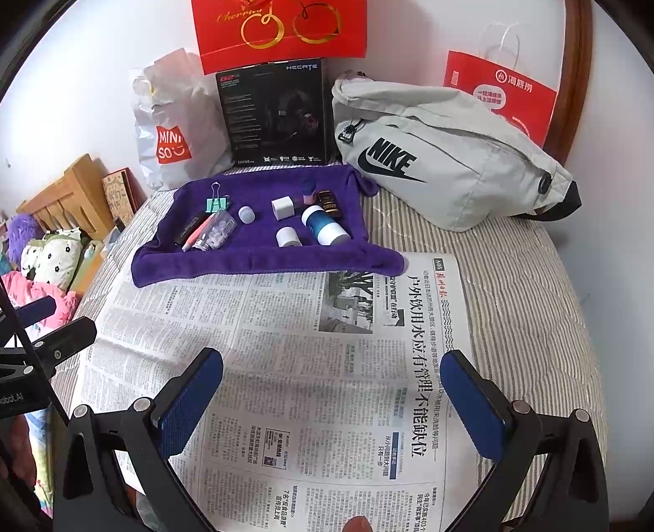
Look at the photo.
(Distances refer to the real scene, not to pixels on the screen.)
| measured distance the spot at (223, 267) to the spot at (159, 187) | 37.6 cm |
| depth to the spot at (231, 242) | 37.2 cm |
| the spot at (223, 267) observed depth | 32.8 cm |
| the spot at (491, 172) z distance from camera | 26.8 cm |
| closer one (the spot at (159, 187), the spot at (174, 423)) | the spot at (174, 423) |
